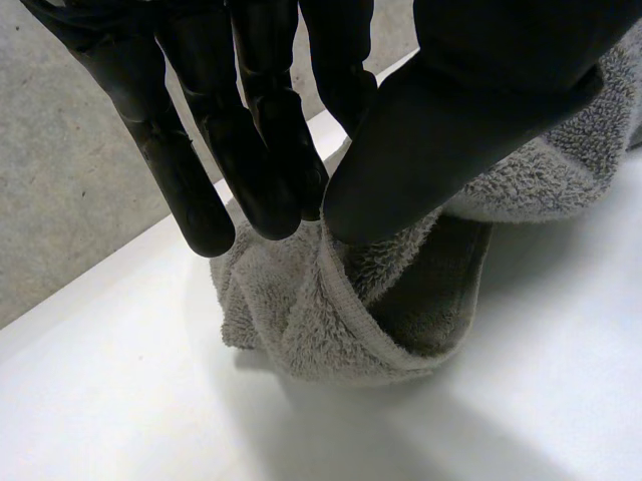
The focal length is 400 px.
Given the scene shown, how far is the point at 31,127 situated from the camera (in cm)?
55.2

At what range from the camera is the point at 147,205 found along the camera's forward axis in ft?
2.145

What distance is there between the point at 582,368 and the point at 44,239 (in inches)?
26.66

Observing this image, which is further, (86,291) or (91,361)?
(86,291)

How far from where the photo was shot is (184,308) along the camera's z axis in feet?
1.268

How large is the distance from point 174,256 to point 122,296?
7.6 centimetres

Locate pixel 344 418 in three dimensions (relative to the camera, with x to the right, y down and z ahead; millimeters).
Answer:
(13, 100, 225)

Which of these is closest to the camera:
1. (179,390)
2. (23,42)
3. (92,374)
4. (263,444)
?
(263,444)

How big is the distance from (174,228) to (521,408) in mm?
522

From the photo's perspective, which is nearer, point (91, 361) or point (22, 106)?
point (91, 361)

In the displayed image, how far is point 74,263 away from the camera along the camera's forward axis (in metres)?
0.614

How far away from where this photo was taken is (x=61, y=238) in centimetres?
59.9

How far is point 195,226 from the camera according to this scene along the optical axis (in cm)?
13.1

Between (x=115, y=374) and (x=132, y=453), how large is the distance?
0.101 m

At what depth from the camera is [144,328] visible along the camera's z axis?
1.269ft

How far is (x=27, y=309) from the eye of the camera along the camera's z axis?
0.593 m

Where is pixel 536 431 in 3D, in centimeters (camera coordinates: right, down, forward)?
(10.1, 8.9, 18.5)
